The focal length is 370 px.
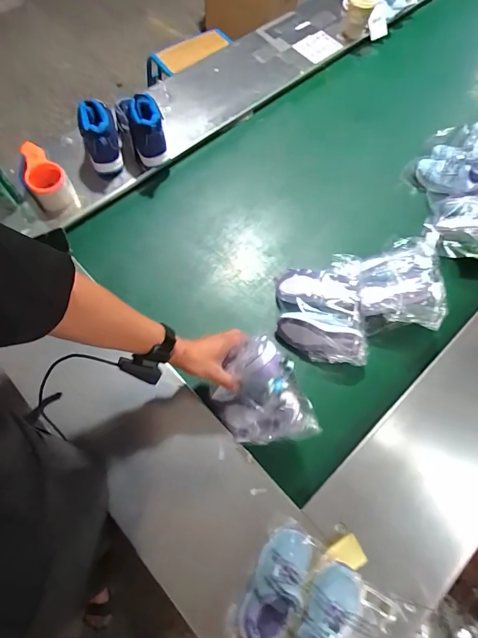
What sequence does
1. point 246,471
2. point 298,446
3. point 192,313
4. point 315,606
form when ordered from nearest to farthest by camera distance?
point 315,606, point 246,471, point 298,446, point 192,313

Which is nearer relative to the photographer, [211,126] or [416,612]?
[416,612]

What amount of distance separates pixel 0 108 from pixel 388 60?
186.1 centimetres

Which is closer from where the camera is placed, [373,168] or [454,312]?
[454,312]

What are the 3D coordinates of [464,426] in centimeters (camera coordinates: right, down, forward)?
(51.5, 24.5, 83.8)

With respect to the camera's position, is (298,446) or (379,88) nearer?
(298,446)

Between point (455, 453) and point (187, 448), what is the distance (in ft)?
1.888

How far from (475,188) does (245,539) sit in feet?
3.160

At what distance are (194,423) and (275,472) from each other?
0.192m

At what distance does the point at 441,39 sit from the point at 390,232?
83.8cm

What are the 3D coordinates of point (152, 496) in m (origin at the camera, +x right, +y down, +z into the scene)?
(-0.154, 0.315, 0.650)

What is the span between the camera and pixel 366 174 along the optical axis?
1.022m

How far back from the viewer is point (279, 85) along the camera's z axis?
3.581 feet

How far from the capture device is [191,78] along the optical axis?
3.564 feet

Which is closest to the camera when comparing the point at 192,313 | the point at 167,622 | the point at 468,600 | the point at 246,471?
the point at 246,471

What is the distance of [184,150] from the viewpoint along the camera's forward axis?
3.232ft

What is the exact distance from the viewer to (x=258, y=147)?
1.043m

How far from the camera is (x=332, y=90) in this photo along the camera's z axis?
1.154 m

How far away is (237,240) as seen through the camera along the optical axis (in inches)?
34.96

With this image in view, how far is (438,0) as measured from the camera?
1.314m

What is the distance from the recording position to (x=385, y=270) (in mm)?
795

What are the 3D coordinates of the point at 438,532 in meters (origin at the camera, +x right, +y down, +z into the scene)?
(0.373, 0.398, 0.685)

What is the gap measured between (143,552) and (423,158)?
3.618 feet
